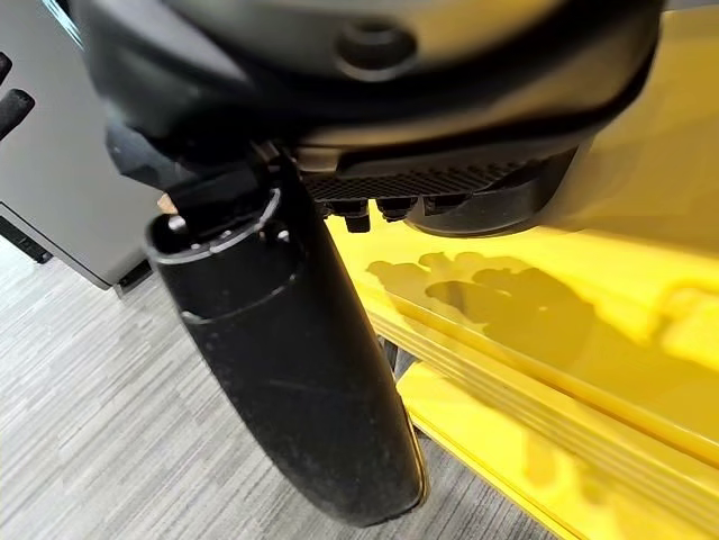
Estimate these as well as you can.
Estimate the camera's range to the spot at pixel (466, 291). Use mm.
208
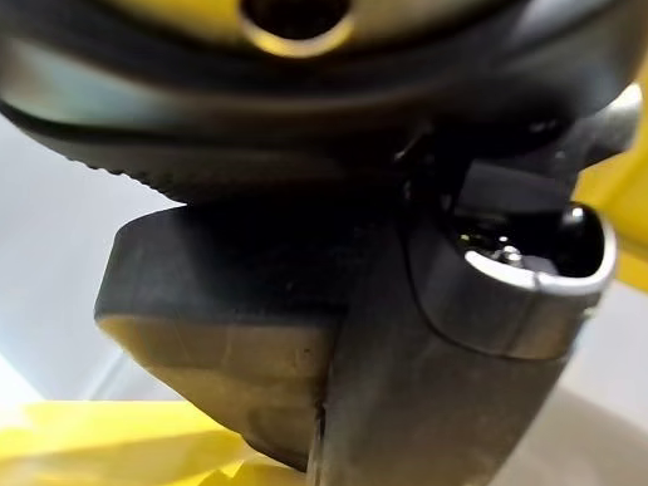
Estimate the camera's range to the spot at pixel (401, 278). Use mm.
64
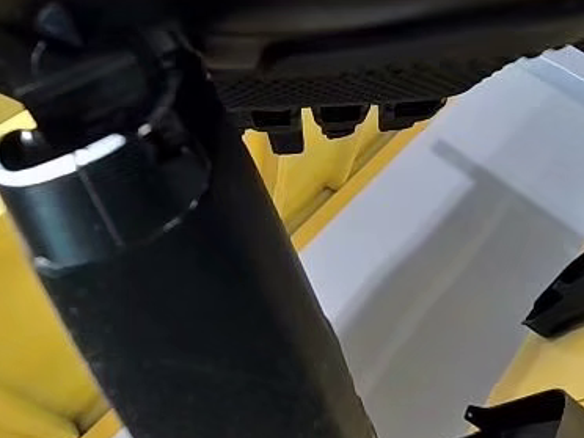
Estimate the camera's range to the spot at pixel (229, 382). Use mm.
69
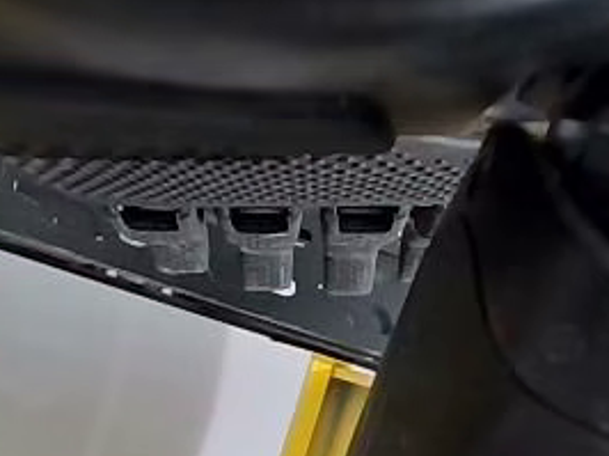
Estimate the camera's range to the spot at pixel (424, 349). Use mm.
68
